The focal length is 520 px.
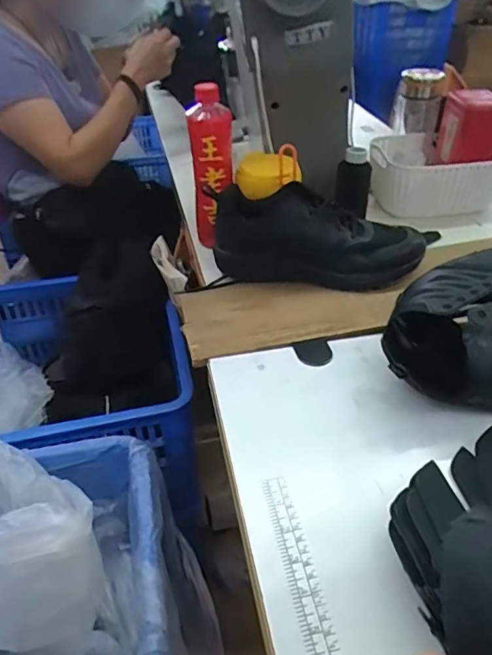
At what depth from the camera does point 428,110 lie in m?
0.84

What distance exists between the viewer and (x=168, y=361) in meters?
0.88

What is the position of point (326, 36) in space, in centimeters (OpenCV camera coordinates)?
(10.9, -39.4, 70.4)

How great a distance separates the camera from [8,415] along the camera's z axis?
997 millimetres

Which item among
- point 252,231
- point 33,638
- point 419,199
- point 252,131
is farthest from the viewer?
point 252,131

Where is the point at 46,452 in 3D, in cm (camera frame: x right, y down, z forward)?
(-27.6, 17.3, 72.0)

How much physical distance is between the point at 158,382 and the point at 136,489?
0.816ft

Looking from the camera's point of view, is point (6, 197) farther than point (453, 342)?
Yes

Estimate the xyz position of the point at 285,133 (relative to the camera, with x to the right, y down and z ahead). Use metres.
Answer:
(0.063, -0.309, 0.825)

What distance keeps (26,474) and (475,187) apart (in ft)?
2.52

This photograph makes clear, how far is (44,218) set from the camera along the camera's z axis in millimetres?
1100

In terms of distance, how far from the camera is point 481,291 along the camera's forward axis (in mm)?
505

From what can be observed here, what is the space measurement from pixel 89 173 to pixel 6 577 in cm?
93.0

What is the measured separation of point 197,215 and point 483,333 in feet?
1.48

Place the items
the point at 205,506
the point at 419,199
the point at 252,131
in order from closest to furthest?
the point at 419,199
the point at 252,131
the point at 205,506

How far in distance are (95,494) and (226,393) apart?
1.003ft

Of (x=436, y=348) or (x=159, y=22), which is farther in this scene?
(x=159, y=22)

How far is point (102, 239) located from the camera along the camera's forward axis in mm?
1190

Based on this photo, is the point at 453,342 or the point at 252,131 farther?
the point at 252,131

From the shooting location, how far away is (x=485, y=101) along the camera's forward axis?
76.2 cm

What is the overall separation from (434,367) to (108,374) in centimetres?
58.6

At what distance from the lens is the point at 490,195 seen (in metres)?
0.85

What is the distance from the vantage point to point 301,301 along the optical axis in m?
0.65
